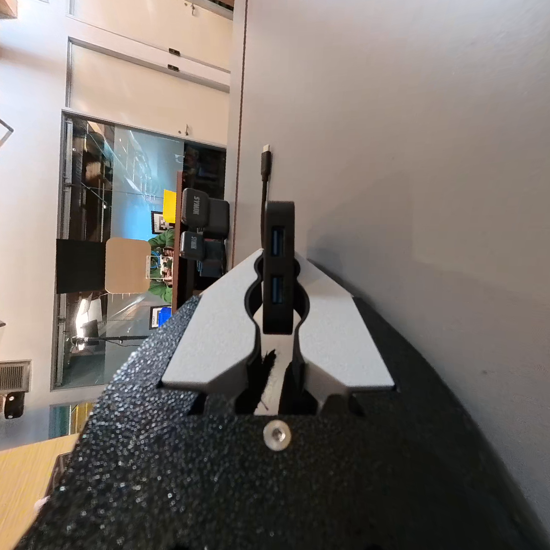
- how far past point (210, 368) is the black switch @ (278, 268), depth-wise
A) 3.2 centimetres
B) 1.5 centimetres
- A)
- How far away from the viewer does the grey table @ (416, 148) sit?
A) 8.2 centimetres
B) 5.8 centimetres
- A)
- Could you work out the distance between point (9, 3) and the black switch @ (278, 268)?
A) 109.9 centimetres
B) 515.9 centimetres
C) 238.1 centimetres
- B)
- ok so point (379, 90) and point (256, 33), which one is further away from the camera in this shot
A) point (379, 90)
B) point (256, 33)
- B)
